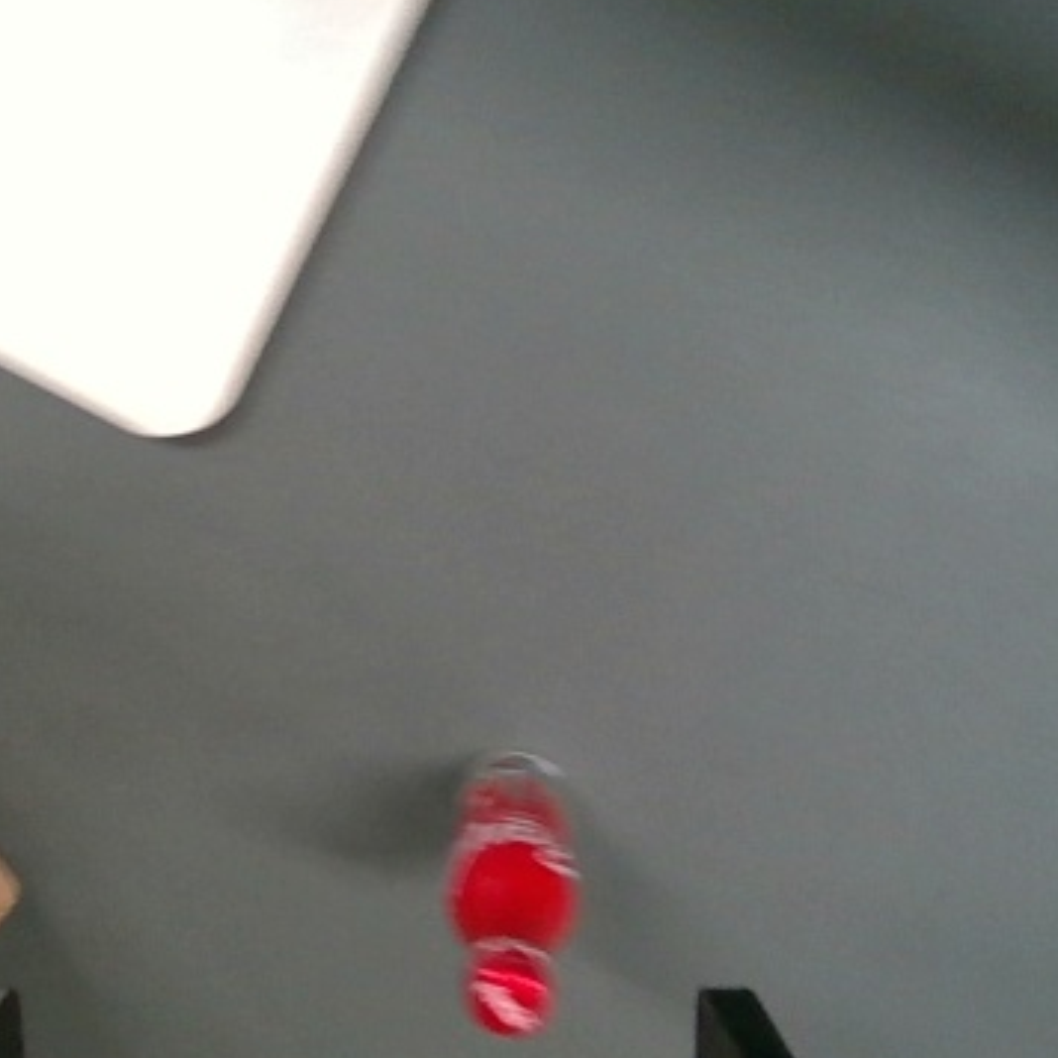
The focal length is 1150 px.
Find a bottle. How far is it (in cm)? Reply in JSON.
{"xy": [512, 863], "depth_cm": 46.1}
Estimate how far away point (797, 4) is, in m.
0.486
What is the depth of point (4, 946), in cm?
61.9
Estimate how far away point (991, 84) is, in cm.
48.9
